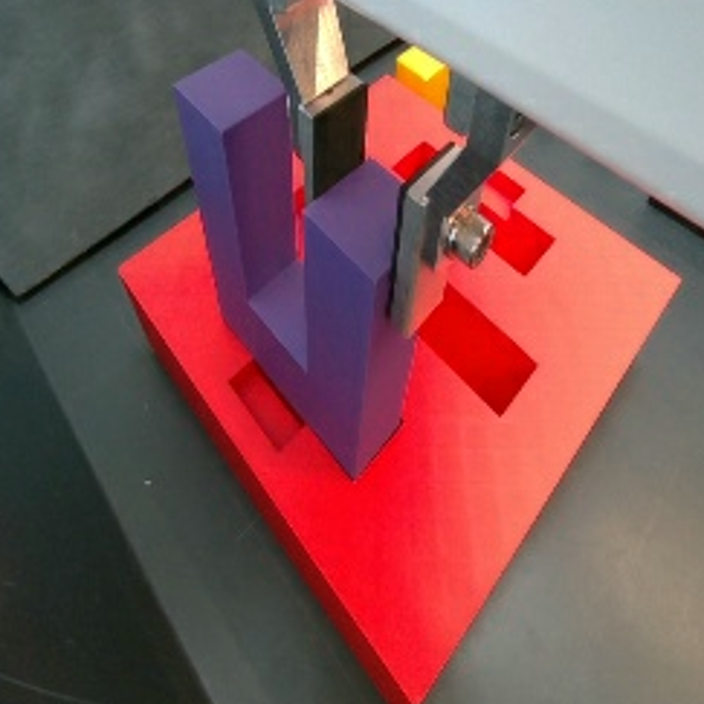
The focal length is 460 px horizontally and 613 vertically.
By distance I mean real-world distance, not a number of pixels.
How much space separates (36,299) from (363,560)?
286mm

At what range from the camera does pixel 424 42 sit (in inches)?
3.10

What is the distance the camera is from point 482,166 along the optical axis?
0.342 ft

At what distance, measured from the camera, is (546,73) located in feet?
0.218

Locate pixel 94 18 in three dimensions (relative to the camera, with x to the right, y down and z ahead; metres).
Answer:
(-0.193, -0.187, 0.333)

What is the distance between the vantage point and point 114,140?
344 mm

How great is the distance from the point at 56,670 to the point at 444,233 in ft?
0.534

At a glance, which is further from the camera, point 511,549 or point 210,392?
point 210,392

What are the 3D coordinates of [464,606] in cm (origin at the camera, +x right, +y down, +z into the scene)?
(4.4, 7.5, 17.7)

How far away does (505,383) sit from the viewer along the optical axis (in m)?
0.256

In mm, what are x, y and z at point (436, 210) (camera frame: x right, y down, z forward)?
(21, -26, 113)

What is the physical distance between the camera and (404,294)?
129 millimetres

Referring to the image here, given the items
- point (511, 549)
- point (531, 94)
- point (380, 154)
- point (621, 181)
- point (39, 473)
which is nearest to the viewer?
point (531, 94)

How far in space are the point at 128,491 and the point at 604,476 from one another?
0.891ft

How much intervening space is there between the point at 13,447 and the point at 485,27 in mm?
238

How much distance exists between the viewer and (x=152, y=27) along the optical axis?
0.354m

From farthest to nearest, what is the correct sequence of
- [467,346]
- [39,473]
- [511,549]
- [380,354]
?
[467,346], [39,473], [511,549], [380,354]

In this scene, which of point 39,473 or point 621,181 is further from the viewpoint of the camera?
point 621,181

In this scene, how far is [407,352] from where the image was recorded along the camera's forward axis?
0.561 ft

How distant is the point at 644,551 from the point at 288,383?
199 millimetres

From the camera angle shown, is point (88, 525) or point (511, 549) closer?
point (511, 549)

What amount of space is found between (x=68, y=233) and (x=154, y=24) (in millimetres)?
142

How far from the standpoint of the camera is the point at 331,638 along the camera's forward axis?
0.220 metres
